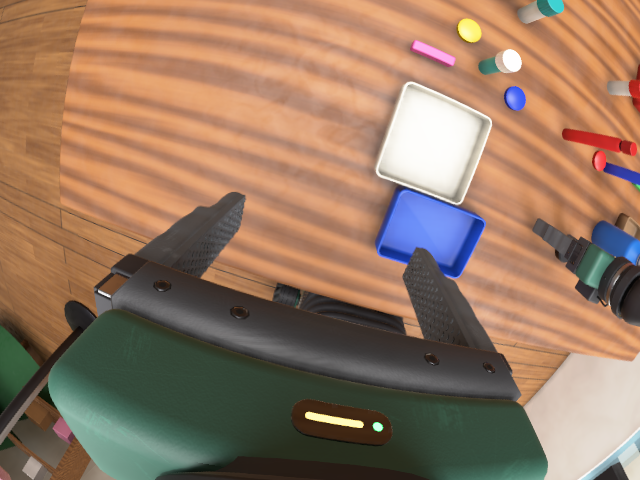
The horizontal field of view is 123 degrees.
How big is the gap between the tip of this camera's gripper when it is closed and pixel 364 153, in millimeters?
237

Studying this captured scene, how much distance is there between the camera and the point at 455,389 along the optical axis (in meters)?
0.061

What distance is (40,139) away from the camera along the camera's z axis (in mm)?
1133

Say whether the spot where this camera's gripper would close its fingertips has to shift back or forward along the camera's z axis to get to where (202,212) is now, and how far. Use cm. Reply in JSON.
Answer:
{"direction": "back", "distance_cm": 5.0}

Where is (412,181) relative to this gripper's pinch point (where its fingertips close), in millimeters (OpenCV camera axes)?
(123, -79, 207)

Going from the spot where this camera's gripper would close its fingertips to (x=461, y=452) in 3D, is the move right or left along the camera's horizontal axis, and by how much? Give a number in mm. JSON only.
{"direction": "right", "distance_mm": 23}

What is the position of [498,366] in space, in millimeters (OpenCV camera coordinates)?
(54, 38, 73)

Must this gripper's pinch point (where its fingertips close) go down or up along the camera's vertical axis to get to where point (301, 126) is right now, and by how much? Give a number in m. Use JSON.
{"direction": "up", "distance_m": 0.149}

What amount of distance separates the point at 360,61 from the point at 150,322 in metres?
0.387

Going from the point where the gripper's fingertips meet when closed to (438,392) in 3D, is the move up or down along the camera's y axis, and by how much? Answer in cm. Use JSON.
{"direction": "down", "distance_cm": 3.8}

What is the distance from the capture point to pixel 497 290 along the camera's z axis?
0.459 m

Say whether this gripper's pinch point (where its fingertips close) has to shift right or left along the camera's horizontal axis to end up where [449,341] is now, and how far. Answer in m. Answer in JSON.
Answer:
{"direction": "right", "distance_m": 0.050}

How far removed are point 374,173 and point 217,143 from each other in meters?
0.224

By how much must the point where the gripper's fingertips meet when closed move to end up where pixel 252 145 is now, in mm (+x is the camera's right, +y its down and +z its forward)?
(-98, -129, 204)

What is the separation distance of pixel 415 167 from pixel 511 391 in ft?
1.183

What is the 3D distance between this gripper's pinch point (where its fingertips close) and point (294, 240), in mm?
260

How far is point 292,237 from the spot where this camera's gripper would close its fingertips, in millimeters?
259

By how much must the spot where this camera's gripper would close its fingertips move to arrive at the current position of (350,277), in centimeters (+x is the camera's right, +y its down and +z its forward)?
(4.3, 6.0, 27.6)

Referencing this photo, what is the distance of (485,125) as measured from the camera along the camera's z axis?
0.341m

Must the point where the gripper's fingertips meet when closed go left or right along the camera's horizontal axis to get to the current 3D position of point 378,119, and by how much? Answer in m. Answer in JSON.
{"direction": "right", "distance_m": 0.072}
